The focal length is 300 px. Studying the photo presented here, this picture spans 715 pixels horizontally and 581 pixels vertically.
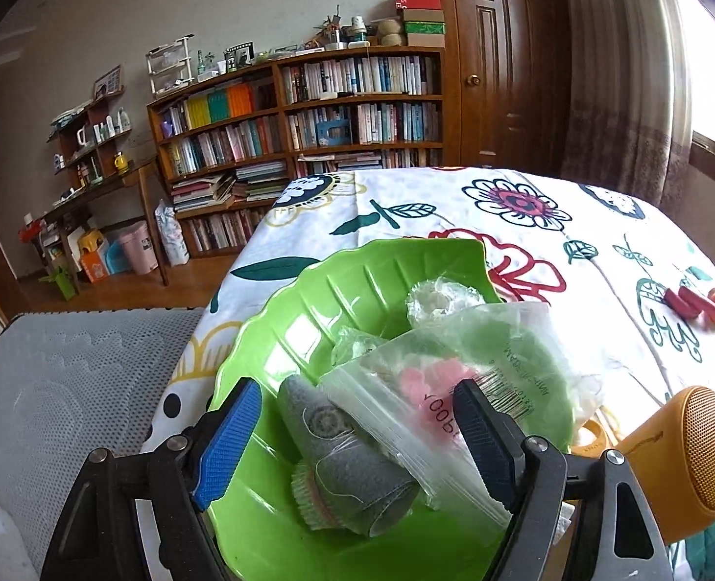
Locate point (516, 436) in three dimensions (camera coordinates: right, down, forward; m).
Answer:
(0.047, 0.043, 0.073)

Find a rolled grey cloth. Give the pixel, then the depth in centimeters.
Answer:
(349, 463), 10.9 centimeters

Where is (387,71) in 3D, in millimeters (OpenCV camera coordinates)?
(147, -1077, 1190)

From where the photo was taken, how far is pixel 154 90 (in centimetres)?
114.1

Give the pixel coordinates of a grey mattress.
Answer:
(61, 360)

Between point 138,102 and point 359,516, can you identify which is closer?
point 359,516

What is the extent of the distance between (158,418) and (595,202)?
619mm

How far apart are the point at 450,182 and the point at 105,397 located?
867 mm

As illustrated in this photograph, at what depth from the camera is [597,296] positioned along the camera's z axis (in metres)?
0.21

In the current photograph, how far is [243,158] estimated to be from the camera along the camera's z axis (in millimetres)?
1477

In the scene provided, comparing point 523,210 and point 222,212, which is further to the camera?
point 222,212

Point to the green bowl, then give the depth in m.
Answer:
[305,311], 0.193 m

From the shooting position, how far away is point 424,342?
0.14 m

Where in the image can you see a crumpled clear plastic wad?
(440,299)

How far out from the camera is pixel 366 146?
4.589ft

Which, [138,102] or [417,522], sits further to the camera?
[138,102]

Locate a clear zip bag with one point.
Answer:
[432,394]

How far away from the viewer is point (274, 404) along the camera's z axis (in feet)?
0.49

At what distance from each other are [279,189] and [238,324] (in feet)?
4.87

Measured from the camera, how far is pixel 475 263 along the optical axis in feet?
0.67

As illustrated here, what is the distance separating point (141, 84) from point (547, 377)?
2311 mm

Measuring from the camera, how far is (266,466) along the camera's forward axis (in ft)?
0.41
